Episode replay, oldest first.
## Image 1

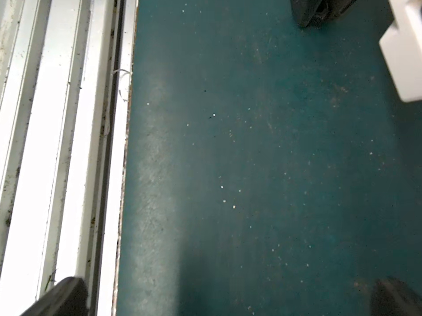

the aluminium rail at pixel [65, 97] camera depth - 19.3 cm
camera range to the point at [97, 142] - 18.7 cm
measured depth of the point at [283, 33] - 20.4 cm
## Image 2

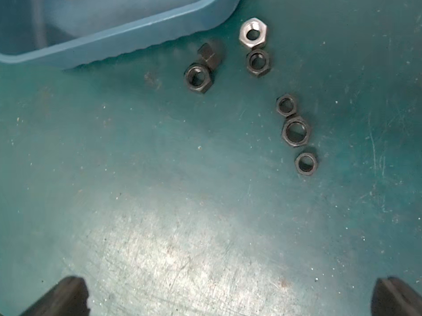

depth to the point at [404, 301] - 8.3 cm
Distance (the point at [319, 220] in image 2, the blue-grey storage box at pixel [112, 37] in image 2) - 22.5 cm
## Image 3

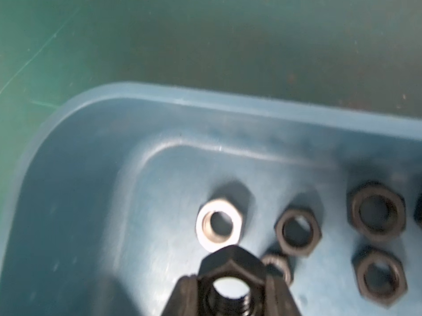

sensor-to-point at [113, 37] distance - 19.4 cm
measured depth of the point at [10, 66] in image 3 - 21.4 cm
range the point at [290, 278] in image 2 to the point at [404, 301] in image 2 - 18.8 cm
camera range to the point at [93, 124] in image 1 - 18.9 cm
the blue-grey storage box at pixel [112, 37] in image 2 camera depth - 24.3 cm
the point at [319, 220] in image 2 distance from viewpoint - 25.7 cm
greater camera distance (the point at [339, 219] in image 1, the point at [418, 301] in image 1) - the point at [339, 219] in image 1
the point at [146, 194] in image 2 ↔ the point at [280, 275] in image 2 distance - 13.8 cm
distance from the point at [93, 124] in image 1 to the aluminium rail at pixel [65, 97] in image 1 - 2.6 cm
